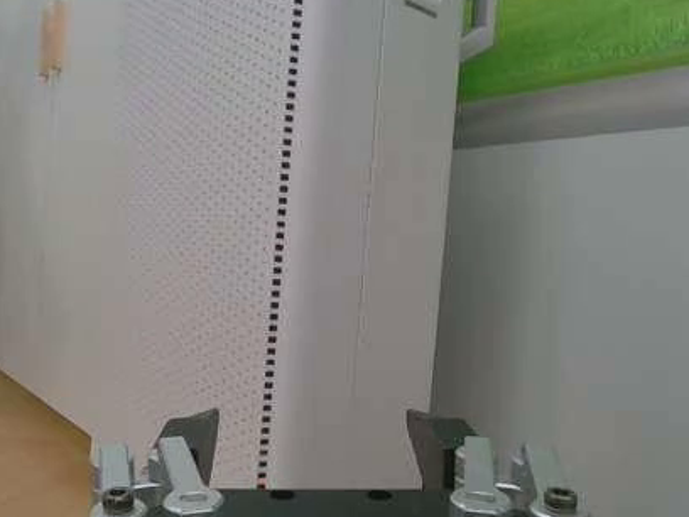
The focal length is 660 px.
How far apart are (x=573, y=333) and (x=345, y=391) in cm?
43.2

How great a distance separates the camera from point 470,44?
124.6cm

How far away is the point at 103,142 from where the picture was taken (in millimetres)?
1270

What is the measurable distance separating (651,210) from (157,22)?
807mm

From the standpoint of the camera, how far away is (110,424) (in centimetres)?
111.1

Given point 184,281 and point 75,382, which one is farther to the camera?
point 75,382

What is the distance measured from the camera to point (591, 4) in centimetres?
108.4

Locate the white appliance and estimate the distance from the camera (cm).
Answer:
(259,157), 81.9 cm

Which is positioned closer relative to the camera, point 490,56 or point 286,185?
point 286,185

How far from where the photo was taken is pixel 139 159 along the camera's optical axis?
107.7 centimetres

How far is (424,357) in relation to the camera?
947mm

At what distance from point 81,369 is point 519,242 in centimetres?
88.1

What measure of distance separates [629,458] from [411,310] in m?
0.403

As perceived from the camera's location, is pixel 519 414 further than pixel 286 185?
Yes

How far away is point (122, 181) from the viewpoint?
1.129 meters

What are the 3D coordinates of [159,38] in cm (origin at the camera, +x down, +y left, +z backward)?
(-35.3, 29.7, -104.6)

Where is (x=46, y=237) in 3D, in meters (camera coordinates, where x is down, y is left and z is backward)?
(-0.050, 0.708, -1.513)

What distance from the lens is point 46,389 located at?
1460mm
